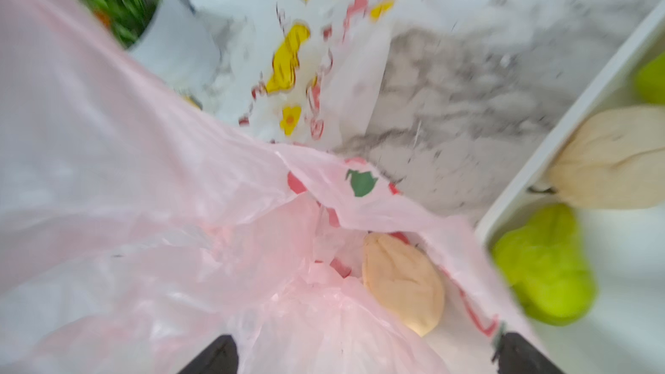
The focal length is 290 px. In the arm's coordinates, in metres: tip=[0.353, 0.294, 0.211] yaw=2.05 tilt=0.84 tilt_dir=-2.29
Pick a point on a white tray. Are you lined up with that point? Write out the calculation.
White tray: at (663, 348)
Going straight down, the gripper lands at: (435, 312)
Error right in the image ≈ 0.160 m
Error up in the image ≈ -0.020 m
Image right, in the arm's axes = (cos(yaw), sin(yaw)) = (cos(2.05), sin(2.05)) = (-0.461, 0.887)
Image up, in the arm's axes = (-sin(yaw), cos(yaw)) = (-0.887, -0.461)
Move = error right × image right + error up × image up = 0.160 × (-0.461, 0.887) + (-0.020) × (-0.887, -0.461) = (-0.056, 0.151) m
Goal = tip + move = (0.353, 0.294) + (-0.056, 0.151) = (0.297, 0.445) m
Length of the move = √((-0.056)² + 0.151²) = 0.161 m
Lined up (within 0.02 m)? 0.161 ≥ 0.02, so no
